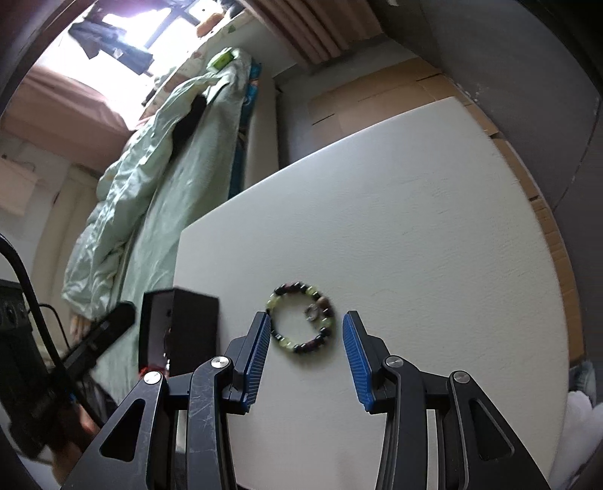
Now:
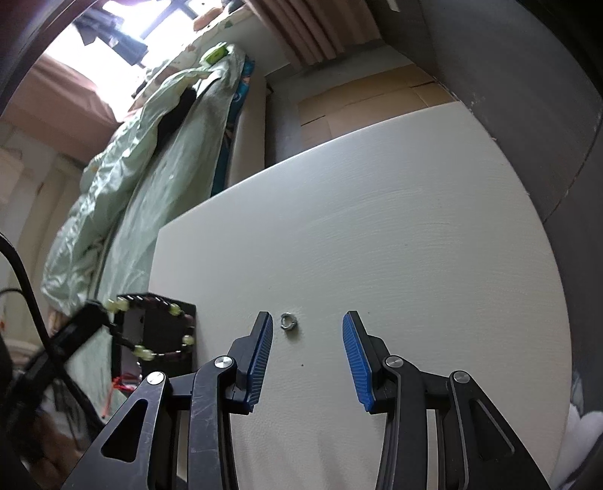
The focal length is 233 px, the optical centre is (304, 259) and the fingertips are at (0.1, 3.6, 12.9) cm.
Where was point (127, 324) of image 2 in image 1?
[154, 320]
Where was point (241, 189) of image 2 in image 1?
[256, 191]
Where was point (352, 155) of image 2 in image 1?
[358, 154]
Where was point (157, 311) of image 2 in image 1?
[182, 305]
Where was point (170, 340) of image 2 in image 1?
[194, 331]
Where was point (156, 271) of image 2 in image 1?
[180, 270]
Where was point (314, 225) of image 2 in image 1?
[325, 221]
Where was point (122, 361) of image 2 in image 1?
[149, 354]
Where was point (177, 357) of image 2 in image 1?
[202, 347]
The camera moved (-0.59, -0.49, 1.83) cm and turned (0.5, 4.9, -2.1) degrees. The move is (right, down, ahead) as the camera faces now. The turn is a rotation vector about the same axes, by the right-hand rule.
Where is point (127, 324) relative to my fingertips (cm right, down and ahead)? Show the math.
In image 1: (154, 320)
Lens distortion: too large to triangulate
Depth ≈ 22.0 cm
Right of the camera ≈ -22.1 cm
Down from the camera ≈ 8.1 cm
Offset = (right, down, depth) - fingertips = (-22.1, 8.1, 22.0) - (0.1, 3.6, 12.9) = (-22.2, 4.5, 9.1) cm
Is that point where the fingertips would close? no
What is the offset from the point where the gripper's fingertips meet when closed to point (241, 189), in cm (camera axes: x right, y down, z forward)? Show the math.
In image 1: (256, 191)
Lens distortion: small
With the camera's turn undone = (256, 191) rotated by (-0.5, -4.9, 2.1) degrees = (238, 190)
Shift in x = 238 - 241 = -3 px, too small to triangulate
Depth ≈ 24.3 cm
Right of the camera ≈ -7.0 cm
Down from the camera ≈ -7.8 cm
Offset = (right, down, depth) - fingertips = (-7.0, -7.8, 24.3) - (0.1, 3.6, 12.9) = (-7.1, -11.4, 11.4) cm
Is that point where the fingertips would close? no
